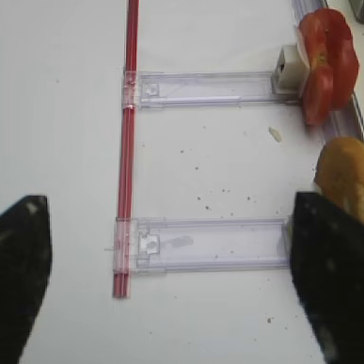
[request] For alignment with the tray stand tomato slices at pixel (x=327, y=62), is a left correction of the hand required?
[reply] Nope.
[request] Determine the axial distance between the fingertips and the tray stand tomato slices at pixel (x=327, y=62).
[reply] 240 mm.
